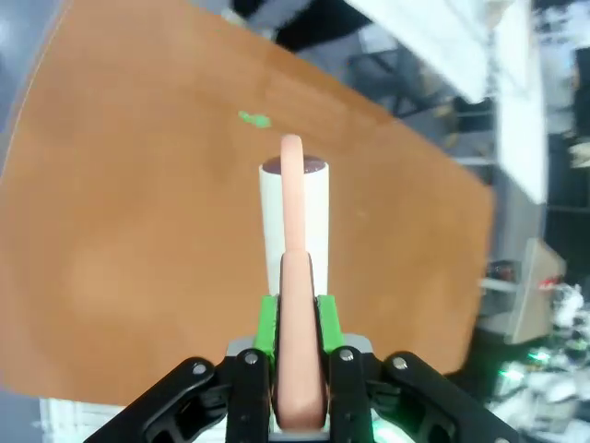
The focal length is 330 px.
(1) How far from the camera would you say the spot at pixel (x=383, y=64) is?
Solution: Roughly 1586 millimetres from the viewpoint.
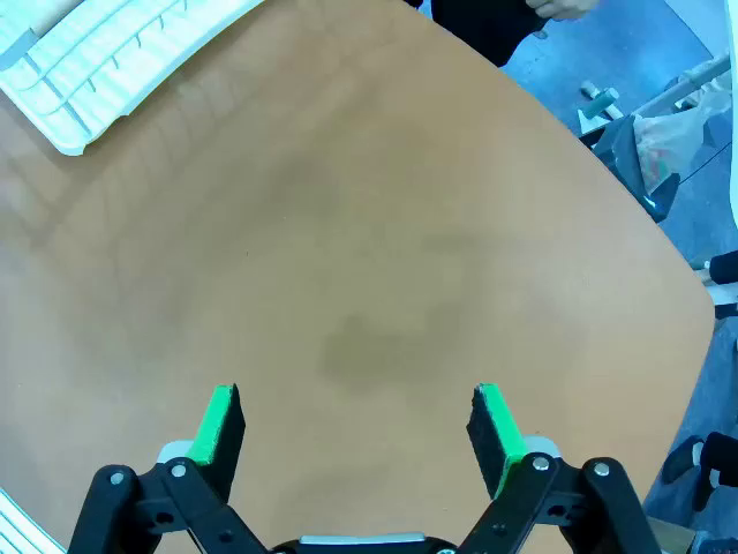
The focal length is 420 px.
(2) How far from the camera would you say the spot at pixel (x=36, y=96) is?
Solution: Roughly 258 millimetres from the viewpoint.
